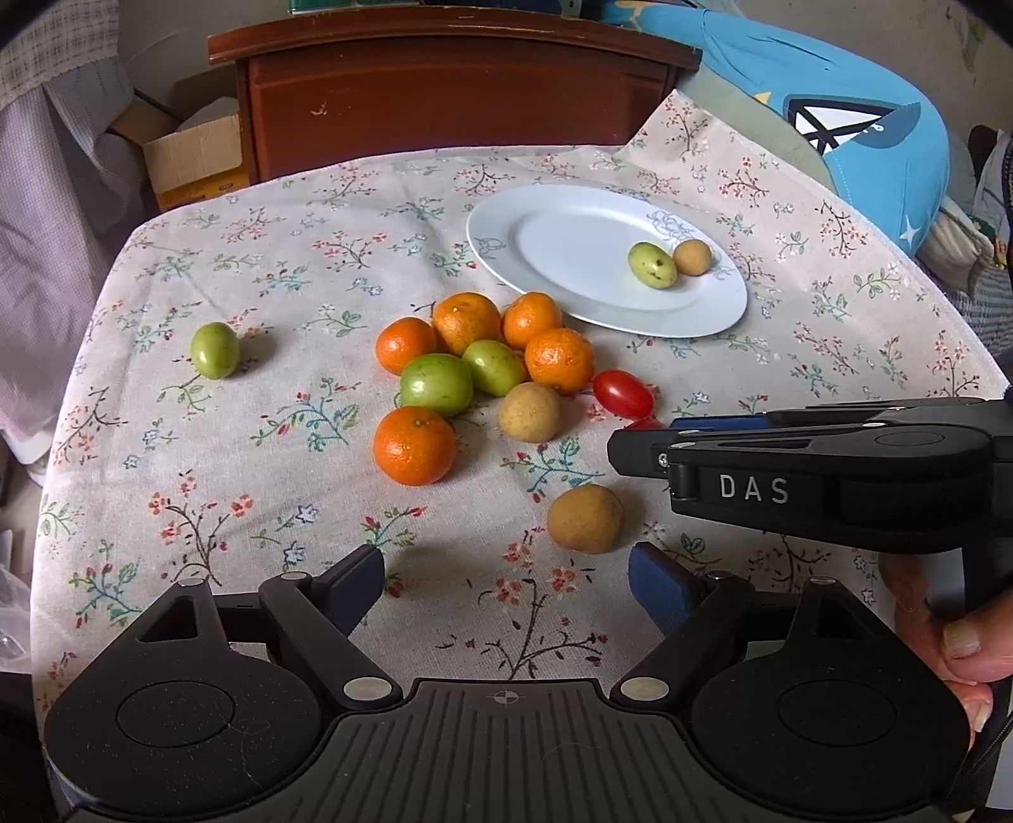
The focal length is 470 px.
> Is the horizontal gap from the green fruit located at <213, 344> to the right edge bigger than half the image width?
yes
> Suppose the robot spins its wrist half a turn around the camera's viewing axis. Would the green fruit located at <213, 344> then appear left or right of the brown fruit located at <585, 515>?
right
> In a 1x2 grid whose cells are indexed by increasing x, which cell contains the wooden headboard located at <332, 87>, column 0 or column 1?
column 0
